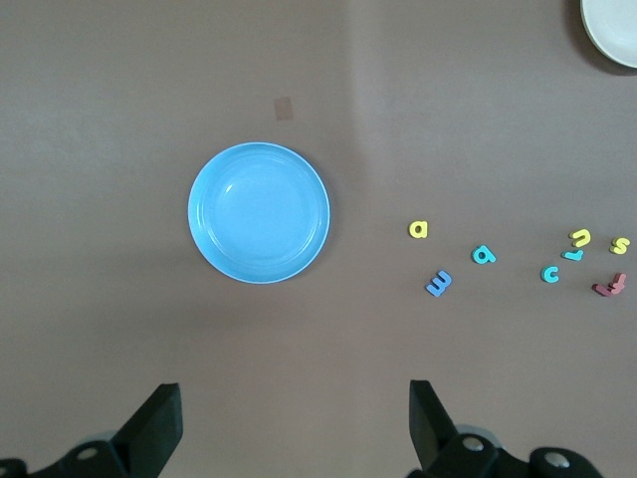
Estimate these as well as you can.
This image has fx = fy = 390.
Question: Which is farther out, pixel [198, 410] or pixel [459, 453]?
Answer: Pixel [198, 410]

Question: is there a blue plate here
Answer: Yes

Question: Compute the depth of pixel [289, 333] in camera coordinates. Answer in cm.
Answer: About 59.4 centimetres

